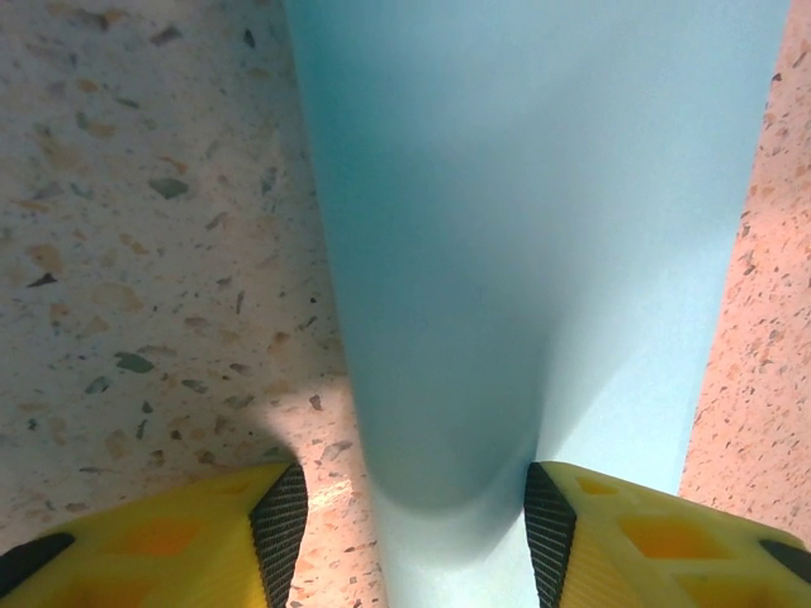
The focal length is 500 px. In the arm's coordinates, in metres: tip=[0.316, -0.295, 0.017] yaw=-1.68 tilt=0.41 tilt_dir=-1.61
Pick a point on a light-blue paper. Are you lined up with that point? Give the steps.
Light-blue paper: at (534, 164)
Spot straight below the gripper: (406, 474)
Offset right in the image ≈ 0.020 m
Offset up in the image ≈ 0.058 m
Image right, in the arm's axes = (cos(yaw), sin(yaw)) = (cos(-1.68), sin(-1.68)) = (-0.109, -0.994)
Image up, in the arm's axes = (-sin(yaw), cos(yaw)) = (0.994, -0.109)
Move = offset right · image right + offset up · image up = 0.020 · (-0.109, -0.994) + 0.058 · (0.994, -0.109) = (0.055, -0.026) m
Target = tip + move = (0.316, -0.295) + (0.055, -0.026) = (0.371, -0.321) m
Distance to move = √(0.055² + (-0.026)²) = 0.061 m
Lined up (within 0.02 m)? 0.061 ≥ 0.02, so no
